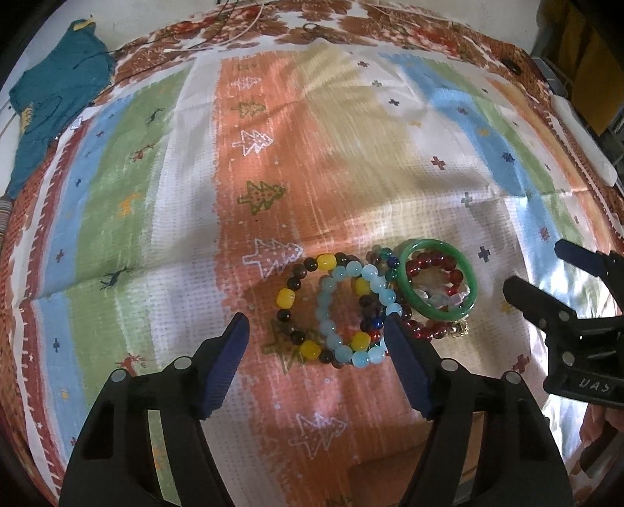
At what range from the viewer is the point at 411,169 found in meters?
0.216

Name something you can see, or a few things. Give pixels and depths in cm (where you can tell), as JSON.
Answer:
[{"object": "pale blue bracelet", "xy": [359, 316]}, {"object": "green bangle", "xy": [438, 279]}, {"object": "striped cloth", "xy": [163, 187], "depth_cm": 19.4}]

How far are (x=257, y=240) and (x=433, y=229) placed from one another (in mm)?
149

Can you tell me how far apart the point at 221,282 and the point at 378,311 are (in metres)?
0.111

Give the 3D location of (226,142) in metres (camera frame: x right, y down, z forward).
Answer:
(-0.093, -0.120, 0.217)

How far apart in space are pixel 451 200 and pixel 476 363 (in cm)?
15.0

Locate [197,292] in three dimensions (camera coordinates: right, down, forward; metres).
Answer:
(-0.086, 0.025, 0.157)

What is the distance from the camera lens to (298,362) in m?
0.152

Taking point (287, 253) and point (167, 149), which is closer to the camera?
point (287, 253)

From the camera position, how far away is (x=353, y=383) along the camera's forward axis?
0.493 feet

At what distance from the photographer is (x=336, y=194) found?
196mm

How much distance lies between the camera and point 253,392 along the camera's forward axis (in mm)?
138

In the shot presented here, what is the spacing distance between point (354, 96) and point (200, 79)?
24.5cm

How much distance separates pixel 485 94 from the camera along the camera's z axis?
1.095 ft

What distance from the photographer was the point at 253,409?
13.3cm

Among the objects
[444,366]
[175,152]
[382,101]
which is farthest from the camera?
[382,101]

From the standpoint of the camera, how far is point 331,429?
13.5 cm
